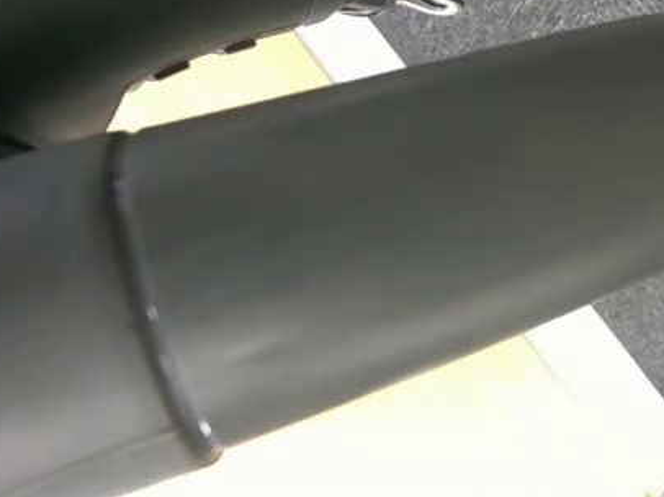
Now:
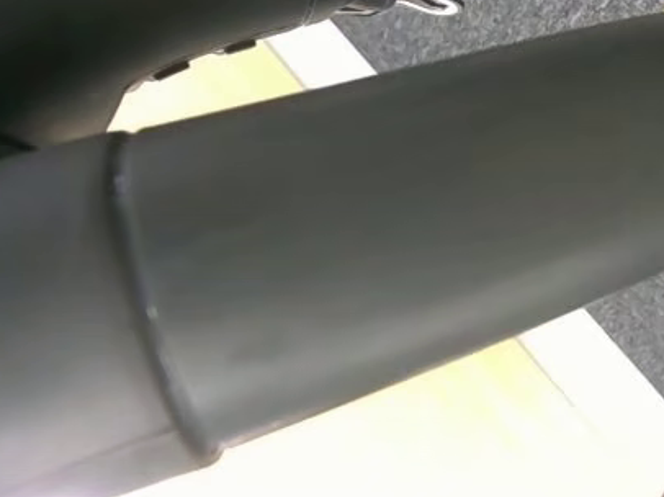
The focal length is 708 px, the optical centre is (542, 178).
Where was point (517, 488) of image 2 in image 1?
[493, 452]
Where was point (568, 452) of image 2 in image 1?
[545, 419]
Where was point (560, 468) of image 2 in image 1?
[536, 434]
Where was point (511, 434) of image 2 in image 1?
[490, 398]
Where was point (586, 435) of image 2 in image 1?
[564, 404]
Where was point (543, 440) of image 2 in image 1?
[522, 406]
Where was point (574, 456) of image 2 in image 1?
[551, 424]
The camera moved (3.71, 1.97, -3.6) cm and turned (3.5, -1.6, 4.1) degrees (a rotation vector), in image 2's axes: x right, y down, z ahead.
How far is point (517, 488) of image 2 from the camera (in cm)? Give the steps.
Match in image 1: (493, 452)
Lens distortion: small
With the camera's turn undone = (493, 452) rotated by (-3.5, 1.6, -4.1) degrees = (534, 505)
Disparity in x = 534 - 517 = 17 px
Pixels from centre = 534 - 542 = -8 px
Depth = (focal length * move right - pixels from centre * move ahead) / disparity = (708 * 3.71 - (-8) * (-3.6)) / 17 = (2626.68 - 28.8) / 17 = 2597.88 / 17 = 152.8 cm
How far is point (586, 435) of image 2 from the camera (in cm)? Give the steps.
Match in image 1: (564, 404)
Lens distortion: small
With the camera's turn undone = (564, 404) rotated by (-3.5, 1.6, -4.1) degrees = (603, 450)
Disparity in x = 603 - 586 = 17 px
Pixels from centre = 603 - 542 = 61 px
Depth = (focal length * move right - pixels from centre * move ahead) / disparity = (708 * 3.71 - 61 * (-3.6)) / 17 = (2626.68 - (-219.6)) / 17 = 2846.28 / 17 = 167.4 cm
